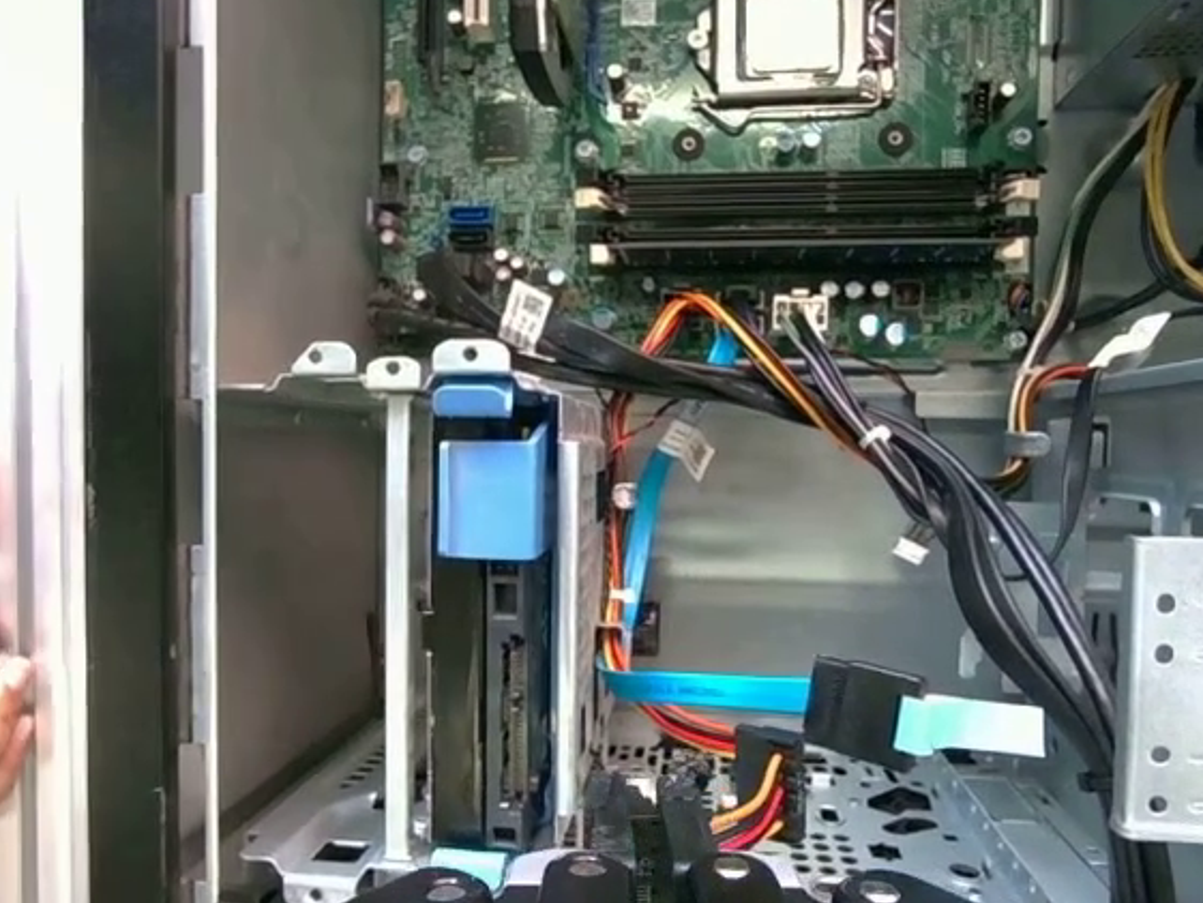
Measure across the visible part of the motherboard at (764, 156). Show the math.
Actual size ≈ 24.2 cm
Endpoints: (384, 156), (1038, 156)
Apparent size = 1038 - 384 = 654 px
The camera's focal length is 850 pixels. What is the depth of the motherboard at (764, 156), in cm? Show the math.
Depth = focal length · actual size / apparent size = 850 · 24.2 / 654 = 31.5 cm
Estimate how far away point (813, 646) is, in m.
0.334
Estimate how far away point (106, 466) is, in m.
0.181
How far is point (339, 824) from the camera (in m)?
0.218
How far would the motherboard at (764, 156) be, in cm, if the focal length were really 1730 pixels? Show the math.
Depth = focal length · actual size / apparent size = 1730 · 24.2 / 654 = 64.0 cm
